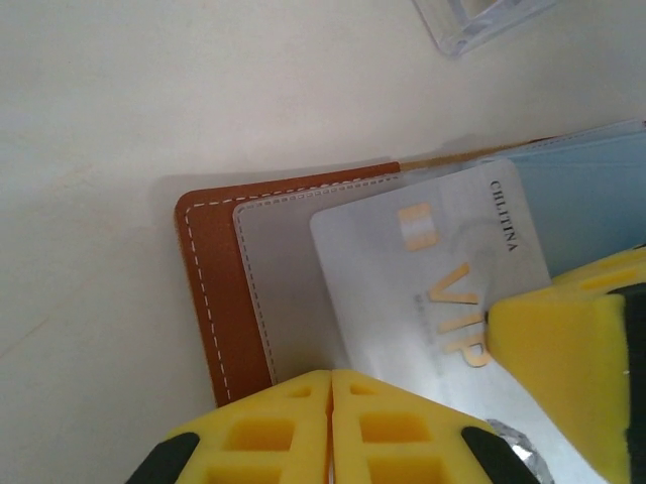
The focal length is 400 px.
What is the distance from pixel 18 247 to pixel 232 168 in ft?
0.154

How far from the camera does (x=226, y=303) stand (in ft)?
0.305

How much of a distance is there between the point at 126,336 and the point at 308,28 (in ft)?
0.281

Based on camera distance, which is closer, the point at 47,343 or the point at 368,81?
the point at 47,343

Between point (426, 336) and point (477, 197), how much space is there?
0.039 m

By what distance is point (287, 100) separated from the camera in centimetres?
9.8

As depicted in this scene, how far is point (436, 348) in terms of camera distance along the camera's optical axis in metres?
0.104

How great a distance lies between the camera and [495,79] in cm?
11.6

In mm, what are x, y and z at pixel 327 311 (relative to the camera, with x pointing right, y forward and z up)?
(1, 99, -17)

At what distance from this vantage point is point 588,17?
127mm

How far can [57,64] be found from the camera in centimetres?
8.3

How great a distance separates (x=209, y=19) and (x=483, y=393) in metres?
0.117

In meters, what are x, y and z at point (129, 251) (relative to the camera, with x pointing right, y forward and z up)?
(-0.043, 0.087, -0.002)

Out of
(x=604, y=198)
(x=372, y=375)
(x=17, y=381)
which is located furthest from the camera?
(x=604, y=198)

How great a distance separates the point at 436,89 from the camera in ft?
0.363

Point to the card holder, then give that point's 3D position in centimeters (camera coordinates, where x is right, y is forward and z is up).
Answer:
(207, 304), at (-2.7, 9.1, -1.4)

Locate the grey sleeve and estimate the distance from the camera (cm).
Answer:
[288, 304], 9.7 cm

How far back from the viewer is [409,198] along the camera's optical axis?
0.333 feet

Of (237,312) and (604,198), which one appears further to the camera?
(604,198)
